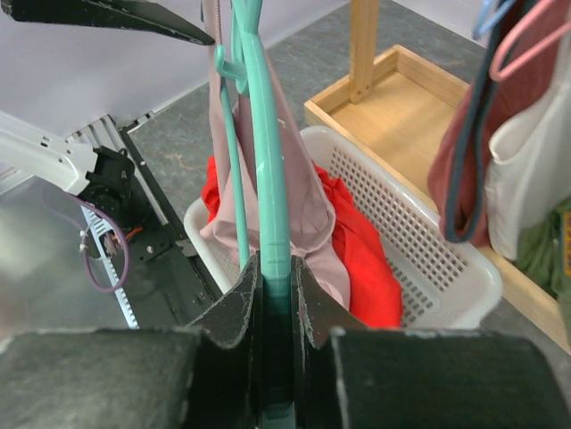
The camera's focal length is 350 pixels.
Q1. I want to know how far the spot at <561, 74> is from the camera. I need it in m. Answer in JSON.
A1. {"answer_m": 0.261}

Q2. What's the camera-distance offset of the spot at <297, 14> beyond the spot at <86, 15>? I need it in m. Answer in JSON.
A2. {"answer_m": 0.657}

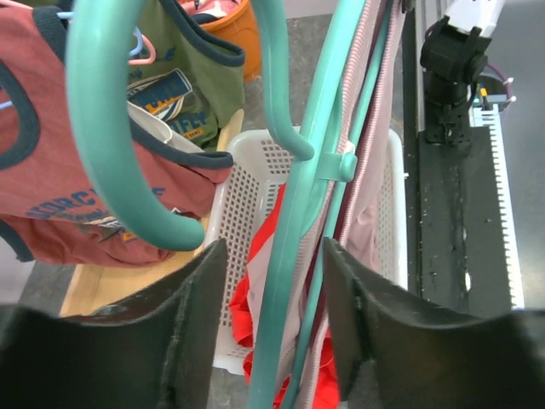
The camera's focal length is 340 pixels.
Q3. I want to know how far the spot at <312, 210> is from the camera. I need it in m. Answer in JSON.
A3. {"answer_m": 0.131}

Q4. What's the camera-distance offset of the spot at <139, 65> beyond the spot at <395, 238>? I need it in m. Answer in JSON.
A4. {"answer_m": 0.074}

